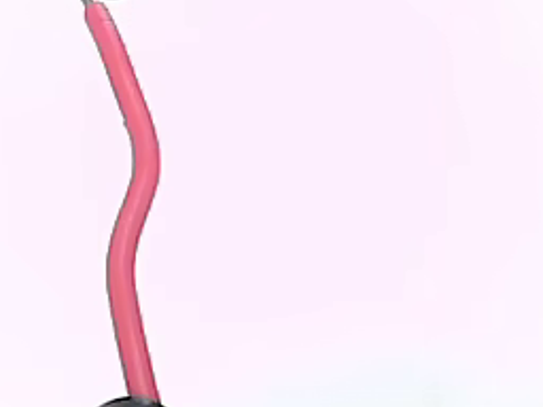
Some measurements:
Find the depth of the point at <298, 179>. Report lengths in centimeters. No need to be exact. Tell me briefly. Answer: Approximately 28 centimetres.
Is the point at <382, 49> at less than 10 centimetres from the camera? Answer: no
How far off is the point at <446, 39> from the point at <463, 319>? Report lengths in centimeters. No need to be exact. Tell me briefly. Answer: Looks like 6 centimetres.
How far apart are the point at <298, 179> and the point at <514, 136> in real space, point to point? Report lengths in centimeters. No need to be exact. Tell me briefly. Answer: Roughly 4 centimetres.
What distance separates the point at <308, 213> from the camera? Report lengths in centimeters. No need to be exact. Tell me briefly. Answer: It's about 28 centimetres away.
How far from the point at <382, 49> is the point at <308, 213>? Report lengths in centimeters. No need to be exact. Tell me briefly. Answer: About 4 centimetres.
